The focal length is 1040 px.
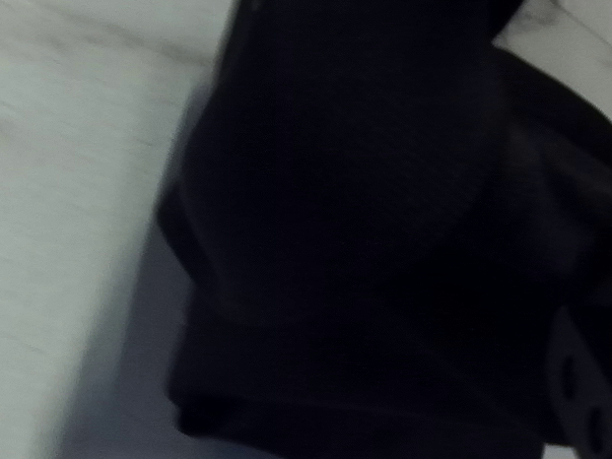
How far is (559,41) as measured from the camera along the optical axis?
51.5 cm

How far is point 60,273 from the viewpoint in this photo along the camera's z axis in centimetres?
32.4

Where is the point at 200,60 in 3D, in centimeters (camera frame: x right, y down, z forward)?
(-3.7, -5.9, 36.5)

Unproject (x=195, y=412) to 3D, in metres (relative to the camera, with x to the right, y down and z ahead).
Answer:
(-0.038, 0.063, 0.354)

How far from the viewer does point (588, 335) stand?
142 mm

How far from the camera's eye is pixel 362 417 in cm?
39.2

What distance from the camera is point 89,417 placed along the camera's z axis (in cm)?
33.1

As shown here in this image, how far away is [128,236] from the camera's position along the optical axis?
0.342 meters

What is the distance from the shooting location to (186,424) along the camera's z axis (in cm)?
35.5

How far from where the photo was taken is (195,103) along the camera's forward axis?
36.3 centimetres

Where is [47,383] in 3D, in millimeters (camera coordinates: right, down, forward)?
(-82, 49, 321)

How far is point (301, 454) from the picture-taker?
1.255 feet
